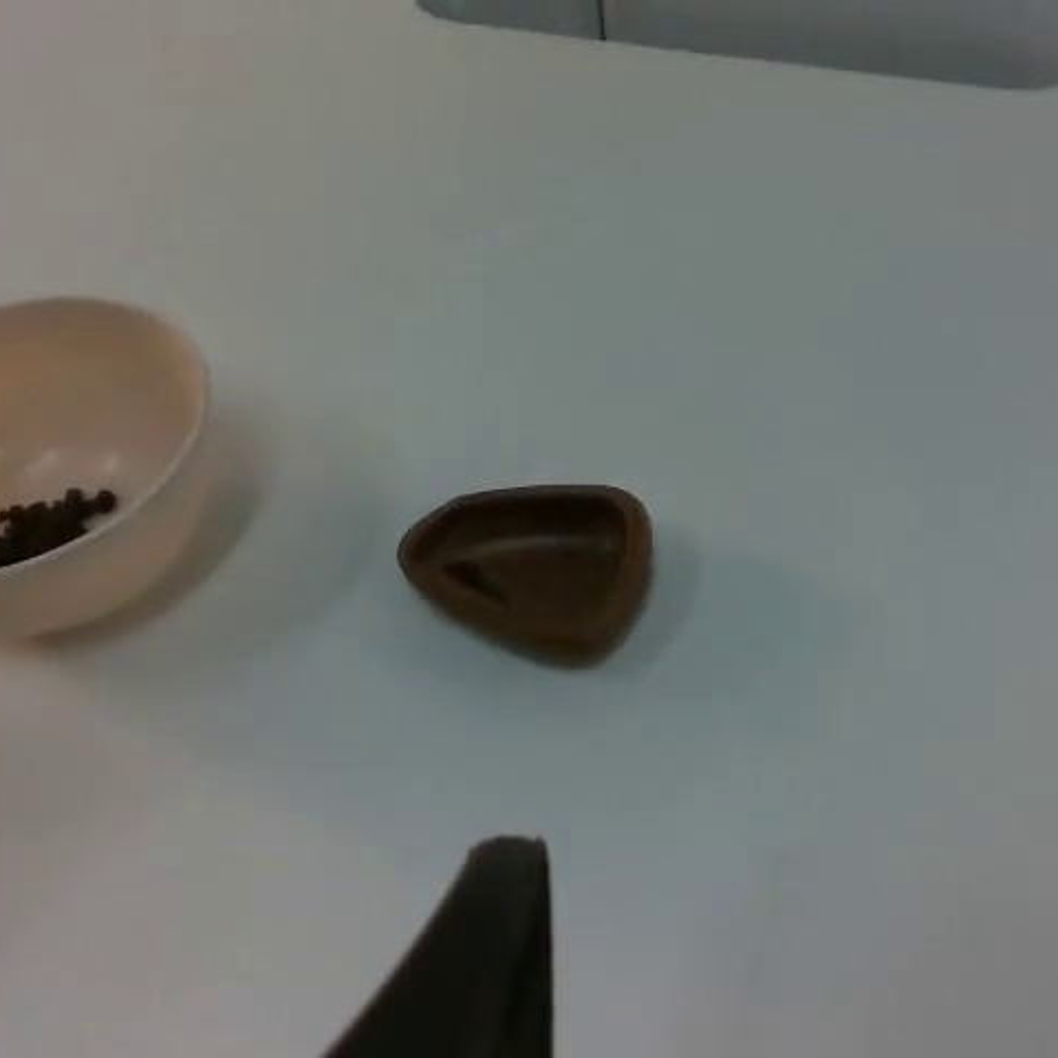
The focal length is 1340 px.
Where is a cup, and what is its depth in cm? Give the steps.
Location: (530, 569)
Endpoints: (404, 576), (651, 576)
Size in pixels = 651 - 404 = 247 px
Actual size ≈ 9.1 cm
Distance from the camera = focal length · actual size / size in pixels = 1340 · 9.1 / 247 = 49.4 cm
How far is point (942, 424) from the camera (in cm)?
54.1
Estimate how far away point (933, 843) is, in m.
0.42
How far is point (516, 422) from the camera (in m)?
0.56
